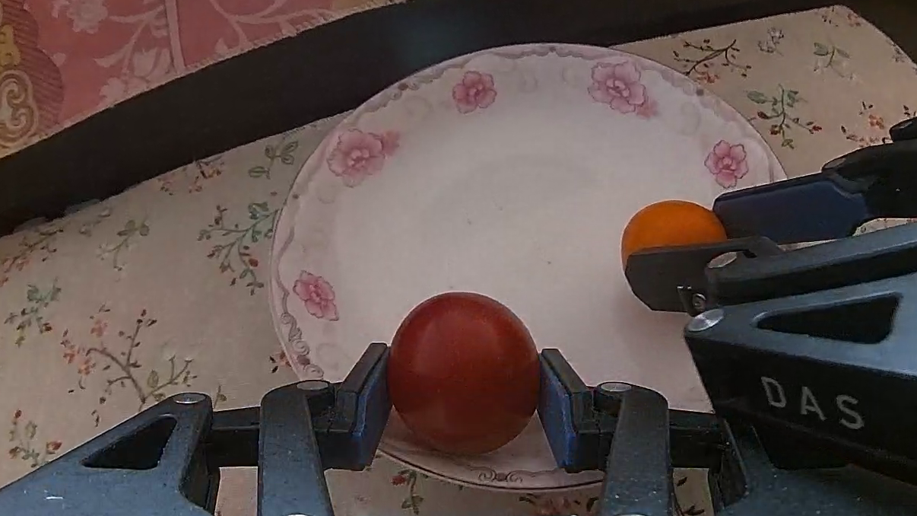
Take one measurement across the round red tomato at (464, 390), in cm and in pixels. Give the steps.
True span ≈ 4.2 cm
Edge pixels: (464, 292), (464, 457)
Span in the image = 457 - 292 = 165 px
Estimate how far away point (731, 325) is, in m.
0.09
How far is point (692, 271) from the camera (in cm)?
13.9
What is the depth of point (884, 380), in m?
0.05
